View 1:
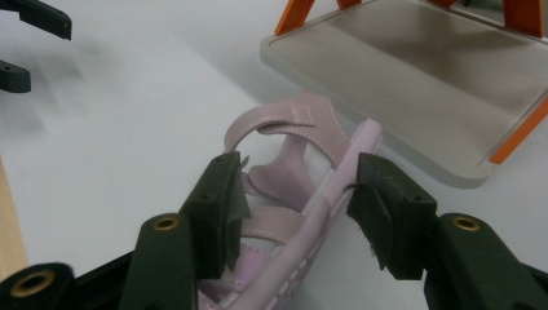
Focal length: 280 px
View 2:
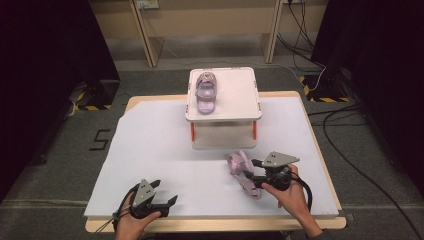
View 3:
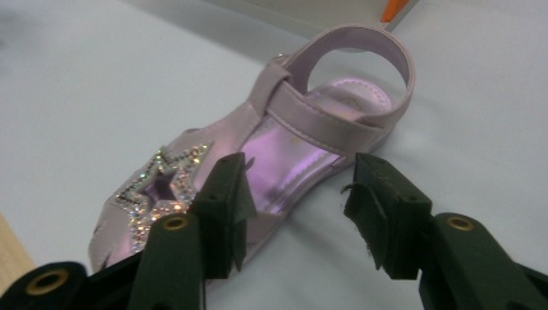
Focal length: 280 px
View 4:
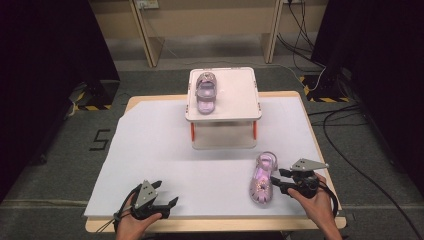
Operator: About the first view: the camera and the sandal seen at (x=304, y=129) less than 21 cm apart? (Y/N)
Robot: Y
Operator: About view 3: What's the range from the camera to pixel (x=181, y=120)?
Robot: 20.0 cm, roughly.
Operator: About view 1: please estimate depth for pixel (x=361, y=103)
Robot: Maybe 24.1 cm.
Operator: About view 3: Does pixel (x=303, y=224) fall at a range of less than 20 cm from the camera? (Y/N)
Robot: Y
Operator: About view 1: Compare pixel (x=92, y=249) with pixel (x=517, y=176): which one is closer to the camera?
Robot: The nearer one is pixel (x=92, y=249).
